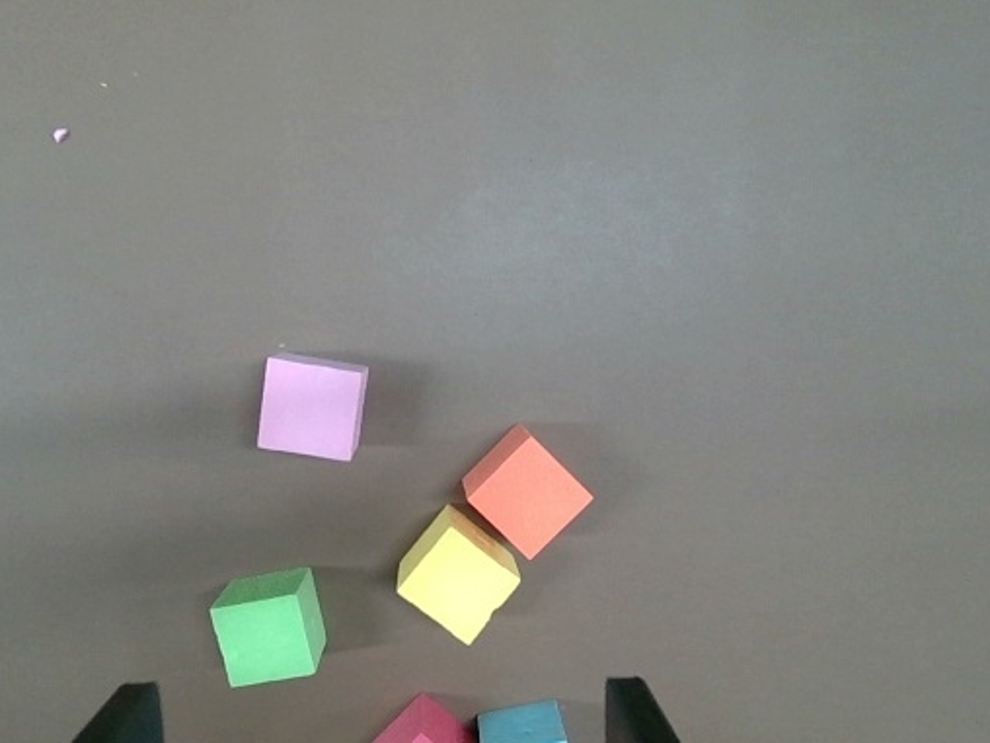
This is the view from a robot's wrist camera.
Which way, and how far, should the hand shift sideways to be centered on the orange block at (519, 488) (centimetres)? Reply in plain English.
For the orange block at (519, 488): 6.9 cm to the right.

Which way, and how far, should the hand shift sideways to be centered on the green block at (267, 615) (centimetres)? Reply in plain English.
For the green block at (267, 615): 9.8 cm to the left.

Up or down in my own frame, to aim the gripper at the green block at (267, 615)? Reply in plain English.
To aim directly at the green block at (267, 615), the end effector must shift, in its own frame, down.

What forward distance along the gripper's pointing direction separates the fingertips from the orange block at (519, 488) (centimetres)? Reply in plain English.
32.9 cm in the pointing direction.

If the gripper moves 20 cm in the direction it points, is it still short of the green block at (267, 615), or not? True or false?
true

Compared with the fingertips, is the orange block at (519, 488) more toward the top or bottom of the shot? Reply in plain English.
The orange block at (519, 488) is nearer the top of the shot than the fingertips.

